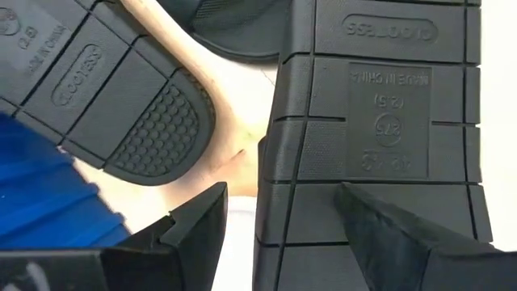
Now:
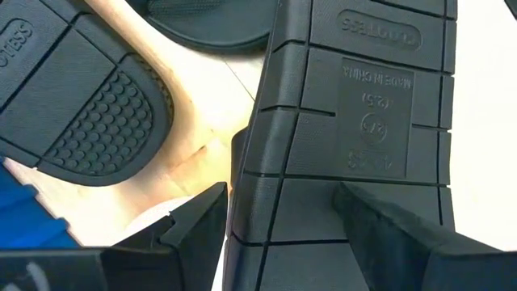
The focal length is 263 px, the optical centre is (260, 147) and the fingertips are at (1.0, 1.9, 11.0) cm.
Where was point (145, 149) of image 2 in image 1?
[190, 153]
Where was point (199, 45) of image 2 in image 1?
[237, 57]
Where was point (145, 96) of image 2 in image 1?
[192, 106]
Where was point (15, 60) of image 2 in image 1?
[88, 78]
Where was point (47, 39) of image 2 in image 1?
[113, 59]
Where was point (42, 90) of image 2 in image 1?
[108, 103]
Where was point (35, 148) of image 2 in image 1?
[101, 152]
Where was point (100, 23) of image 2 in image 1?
[154, 43]
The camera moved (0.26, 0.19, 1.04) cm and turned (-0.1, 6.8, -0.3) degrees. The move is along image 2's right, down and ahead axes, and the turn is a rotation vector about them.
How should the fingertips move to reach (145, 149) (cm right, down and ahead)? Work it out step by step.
In image 1: (190, 153)
Lens distortion: small, but the parallax is too slight for a reliable depth
Depth ~ 14.8 cm
Right of the camera = (x - centre x) * depth / focal length = (145 - 260) * 14.8 / 263 = -6.5 cm
Down from the camera = (y - centre y) * depth / focal length = (149 - 147) * 14.8 / 263 = 0.1 cm
From the fingertips = (right, down, depth) - fingertips = (-6.5, 0.1, 14.8) - (1.0, 1.9, 11.0) = (-7.5, -1.8, 3.8) cm
Between the fingers? no
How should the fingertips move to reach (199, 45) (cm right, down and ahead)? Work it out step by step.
In image 1: (237, 57)
Lens distortion: small
Without the rotation = (237, 57) rotated by (0.1, -6.8, 0.3) degrees = (206, 55)
Disparity in y = 55 - 45 = 10 px
Pixels from centre = 55 - 147 = -92 px
Depth = (focal length * move down - pixels from centre * move ahead) / disparity = (263 * 0.19 - (-92) * 1.04) / 10 = (49.97 - (-95.68)) / 10 = 145.65 / 10 = 14.6 cm
Right of the camera = (x - centre x) * depth / focal length = (199 - 260) * 14.6 / 263 = -3.4 cm
Down from the camera = (y - centre y) * depth / focal length = (45 - 147) * 14.6 / 263 = -5.7 cm
From the fingertips = (right, down, depth) - fingertips = (-3.4, -5.7, 14.6) - (1.0, 1.9, 11.0) = (-4.4, -7.6, 3.6) cm
Between the fingers? no
